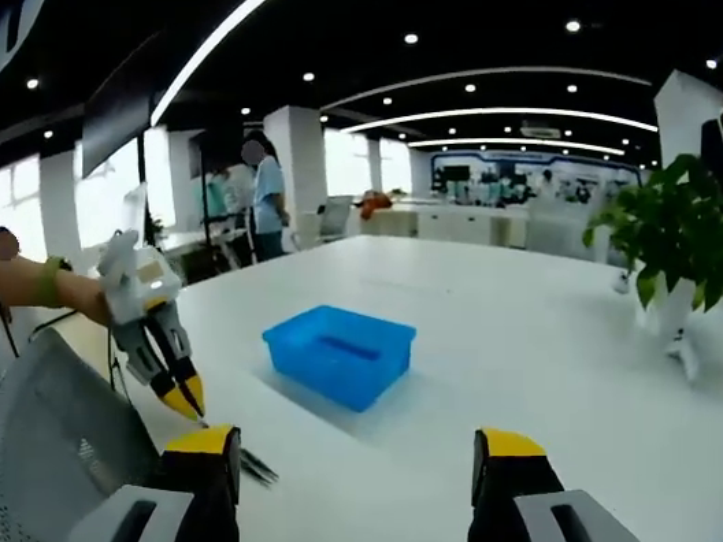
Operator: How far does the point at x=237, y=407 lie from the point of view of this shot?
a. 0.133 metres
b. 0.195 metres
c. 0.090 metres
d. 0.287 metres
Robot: d
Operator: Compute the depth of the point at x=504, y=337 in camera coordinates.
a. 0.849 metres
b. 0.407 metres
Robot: b
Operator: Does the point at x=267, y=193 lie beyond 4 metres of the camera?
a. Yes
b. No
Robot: b
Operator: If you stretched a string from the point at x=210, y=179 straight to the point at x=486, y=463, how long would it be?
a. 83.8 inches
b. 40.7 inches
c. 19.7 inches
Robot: a
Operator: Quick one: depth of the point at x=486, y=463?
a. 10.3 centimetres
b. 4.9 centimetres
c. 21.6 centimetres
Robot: a
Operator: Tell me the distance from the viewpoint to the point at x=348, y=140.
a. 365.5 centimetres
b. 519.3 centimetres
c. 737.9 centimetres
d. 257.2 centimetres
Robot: b
